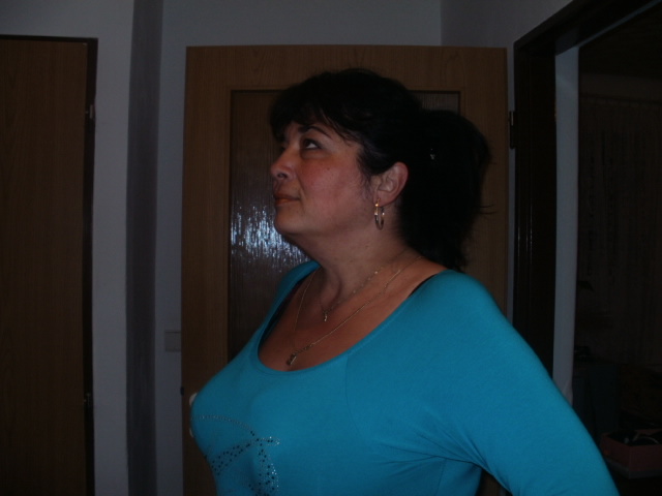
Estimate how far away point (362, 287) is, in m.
0.887
